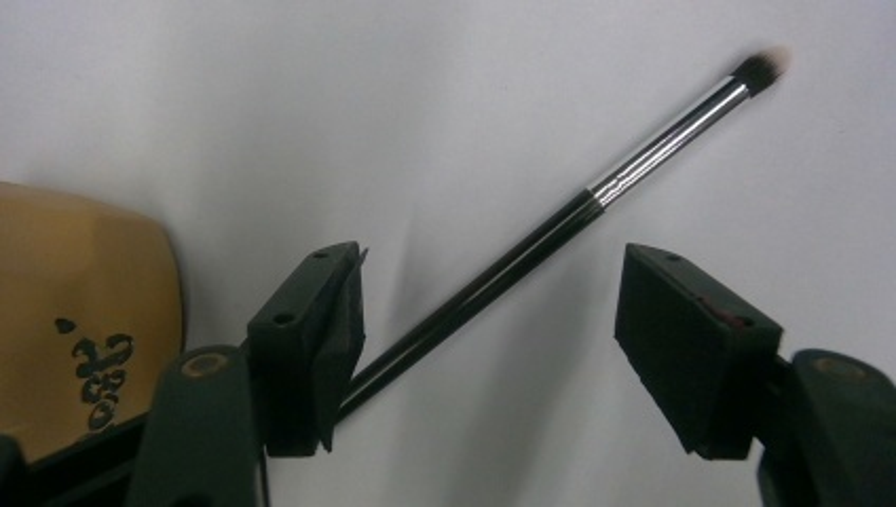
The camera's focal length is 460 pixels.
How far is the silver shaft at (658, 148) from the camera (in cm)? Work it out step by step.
Actual size ≈ 4.1 cm
Endpoints: (595, 198), (740, 85)
Size in pixels = √((740 - 595)² + (198 - 85)²) = 184 px
Depth = focal length · actual size / size in pixels = 460 · 4.1 / 184 = 10.2 cm
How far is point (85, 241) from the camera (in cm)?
9.6
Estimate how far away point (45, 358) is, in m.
0.082
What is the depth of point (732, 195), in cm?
11.2
